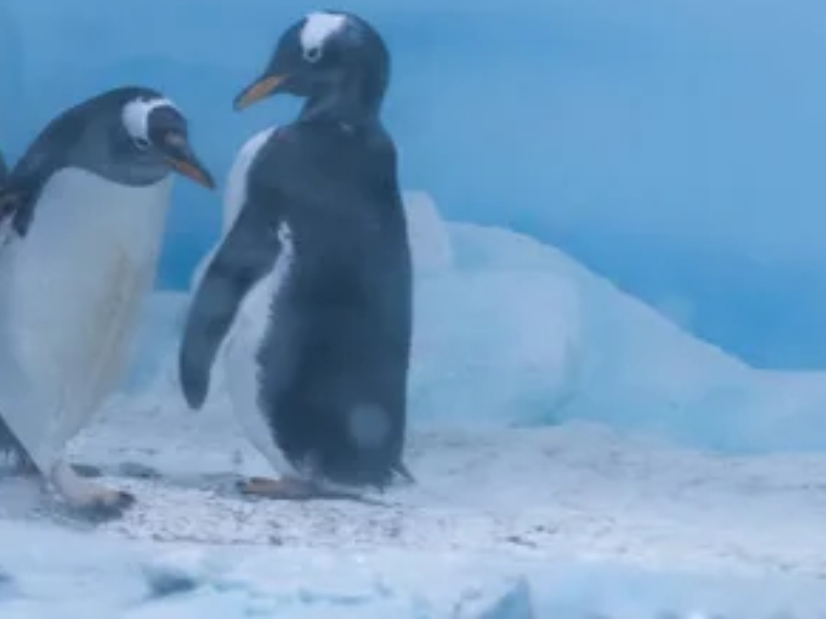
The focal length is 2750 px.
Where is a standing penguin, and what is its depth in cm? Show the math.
Pixel: (316, 274)
Edge pixels: (305, 495), (322, 12)
Size in pixels = sqrt((322 - 305)^2 + (495 - 12)^2) = 483 px
True size: about 68.0 cm
Depth = focal length * true size / size in pixels = 2750 * 68.0 / 483 = 387.2 cm
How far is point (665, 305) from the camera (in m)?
3.773
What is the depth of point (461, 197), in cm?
382.3
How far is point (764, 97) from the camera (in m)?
3.744
